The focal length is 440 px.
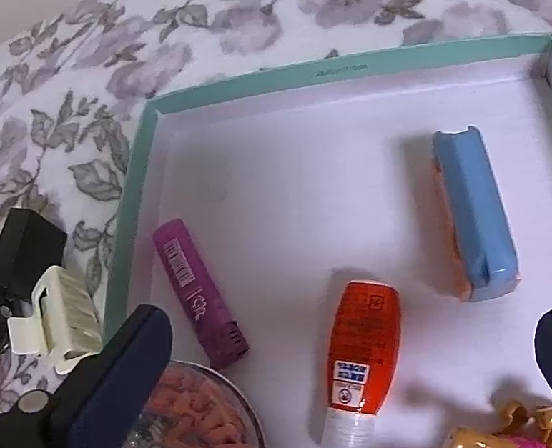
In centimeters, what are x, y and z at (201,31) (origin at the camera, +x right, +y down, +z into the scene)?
(-5.9, -13.8, 29.9)

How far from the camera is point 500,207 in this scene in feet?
0.47

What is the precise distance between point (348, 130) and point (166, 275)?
121 millimetres

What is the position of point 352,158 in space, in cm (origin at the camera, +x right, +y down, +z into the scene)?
(3.8, -3.2, 21.5)

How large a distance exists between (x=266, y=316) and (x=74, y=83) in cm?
25.6

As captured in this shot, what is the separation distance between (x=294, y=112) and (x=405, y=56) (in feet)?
0.22

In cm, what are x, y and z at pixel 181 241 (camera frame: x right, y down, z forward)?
(-4.8, 0.9, 21.8)

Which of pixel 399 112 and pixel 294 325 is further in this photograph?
pixel 399 112

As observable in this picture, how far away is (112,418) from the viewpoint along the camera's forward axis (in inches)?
3.17

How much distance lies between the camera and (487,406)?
5.96 inches

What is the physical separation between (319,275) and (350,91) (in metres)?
0.10

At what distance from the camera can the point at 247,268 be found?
0.693ft

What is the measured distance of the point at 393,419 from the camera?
0.16m

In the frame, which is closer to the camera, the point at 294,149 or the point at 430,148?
the point at 430,148

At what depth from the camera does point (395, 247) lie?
0.19 m

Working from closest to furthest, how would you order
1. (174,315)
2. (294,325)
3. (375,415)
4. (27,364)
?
(375,415) < (294,325) < (174,315) < (27,364)

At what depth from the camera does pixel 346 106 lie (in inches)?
8.97

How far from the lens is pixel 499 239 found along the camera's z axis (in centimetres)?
13.7

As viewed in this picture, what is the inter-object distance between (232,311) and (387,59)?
0.476ft

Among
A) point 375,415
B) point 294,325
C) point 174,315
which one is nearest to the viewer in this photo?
point 375,415

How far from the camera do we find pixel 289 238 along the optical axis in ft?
0.69

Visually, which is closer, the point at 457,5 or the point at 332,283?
the point at 332,283

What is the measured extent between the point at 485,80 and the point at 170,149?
18.4 cm
